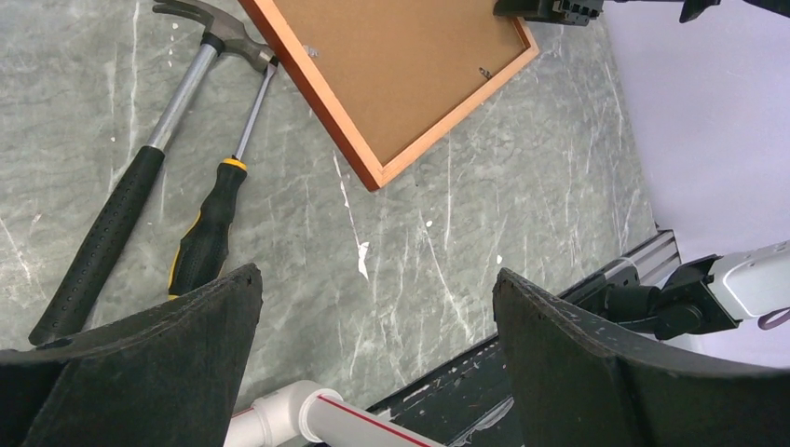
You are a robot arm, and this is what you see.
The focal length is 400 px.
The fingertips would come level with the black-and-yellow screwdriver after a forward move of 2.4 inches.
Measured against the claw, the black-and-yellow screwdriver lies left.
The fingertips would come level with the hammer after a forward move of 8.1 inches.
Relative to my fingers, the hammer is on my left.
